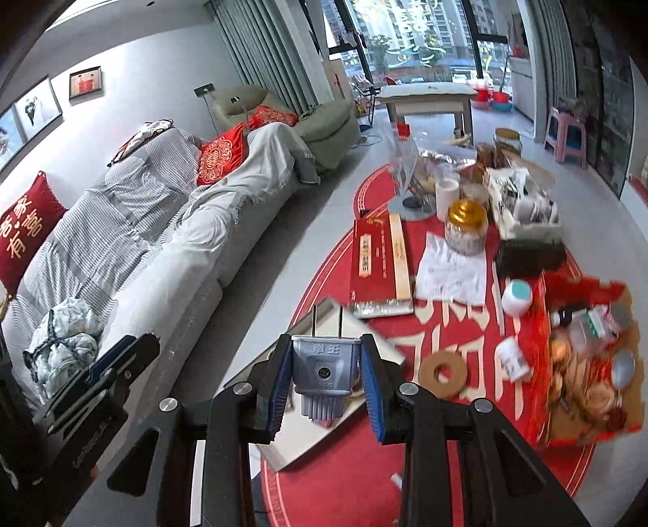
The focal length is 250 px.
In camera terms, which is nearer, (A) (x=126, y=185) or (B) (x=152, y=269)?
(B) (x=152, y=269)

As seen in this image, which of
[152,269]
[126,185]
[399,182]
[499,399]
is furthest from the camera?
[126,185]

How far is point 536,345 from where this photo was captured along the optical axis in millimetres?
298

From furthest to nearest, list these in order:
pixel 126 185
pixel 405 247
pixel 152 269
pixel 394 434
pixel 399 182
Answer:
pixel 126 185 → pixel 152 269 → pixel 399 182 → pixel 405 247 → pixel 394 434

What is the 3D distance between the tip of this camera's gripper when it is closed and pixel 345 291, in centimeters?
41.8

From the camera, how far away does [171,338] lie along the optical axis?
81.4 cm

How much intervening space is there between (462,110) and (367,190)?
1232 mm

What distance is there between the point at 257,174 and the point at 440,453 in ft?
4.584

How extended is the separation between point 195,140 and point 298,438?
1.897m

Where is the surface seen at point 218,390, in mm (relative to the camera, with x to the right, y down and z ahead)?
(-473, 494, 945)

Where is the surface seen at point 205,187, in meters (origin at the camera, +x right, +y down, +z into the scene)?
(-0.717, -0.536, 1.287)

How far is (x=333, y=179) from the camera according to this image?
6.047ft

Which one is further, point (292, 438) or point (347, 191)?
point (347, 191)

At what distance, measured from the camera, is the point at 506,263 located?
1.276ft

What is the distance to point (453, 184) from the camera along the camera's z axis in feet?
1.707

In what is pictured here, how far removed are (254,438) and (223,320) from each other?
1.245 meters

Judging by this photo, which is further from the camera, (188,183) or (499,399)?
(188,183)

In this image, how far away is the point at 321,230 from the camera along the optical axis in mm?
1449

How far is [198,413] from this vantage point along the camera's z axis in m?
0.066

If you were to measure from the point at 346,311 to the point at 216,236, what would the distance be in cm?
78.5

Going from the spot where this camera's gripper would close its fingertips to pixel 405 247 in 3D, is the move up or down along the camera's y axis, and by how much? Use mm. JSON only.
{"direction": "up", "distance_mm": 105}

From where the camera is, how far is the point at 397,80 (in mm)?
2725

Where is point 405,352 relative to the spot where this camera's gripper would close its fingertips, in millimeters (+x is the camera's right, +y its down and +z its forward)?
(138, 95, 283)

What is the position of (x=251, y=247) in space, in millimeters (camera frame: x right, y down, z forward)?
(-403, -164, 1290)

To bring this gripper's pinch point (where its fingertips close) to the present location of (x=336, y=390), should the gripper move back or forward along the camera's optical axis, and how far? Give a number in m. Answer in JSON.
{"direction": "back", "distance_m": 0.023}

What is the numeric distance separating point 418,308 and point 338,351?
39.2 centimetres

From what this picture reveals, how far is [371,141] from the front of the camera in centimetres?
221.7
